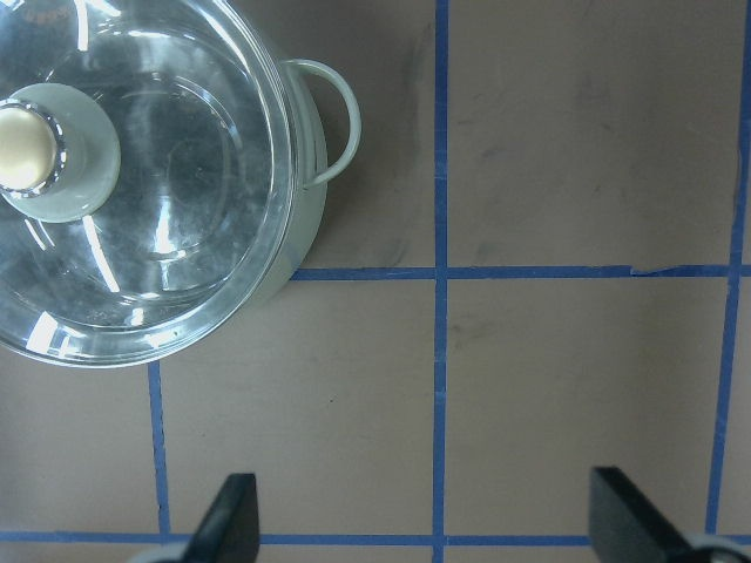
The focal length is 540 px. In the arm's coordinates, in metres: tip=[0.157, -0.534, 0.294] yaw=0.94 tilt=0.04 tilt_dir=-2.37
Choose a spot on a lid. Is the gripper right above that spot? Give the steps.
Lid: at (177, 211)
Where the gripper would land: (406, 321)
Offset right in the picture ≈ -0.151 m
Offset up in the picture ≈ 0.089 m
Picture right, in the arm's axes = (cos(yaw), sin(yaw)) = (cos(0.94), sin(0.94)) = (0.590, 0.808)
Picture up, in the arm's axes = (-sin(yaw), cos(yaw)) = (-0.808, 0.590)
Move = offset right × picture right + offset up × picture up = -0.151 × (0.590, 0.808) + 0.089 × (-0.808, 0.590) = (-0.161, -0.069) m
New position = tip + move = (0.157, -0.534) + (-0.161, -0.069) = (-0.004, -0.603) m
Distance to move = √((-0.161)² + (-0.069)²) = 0.175 m
Lined up (within 0.02 m)? 0.175 ≥ 0.02, so no
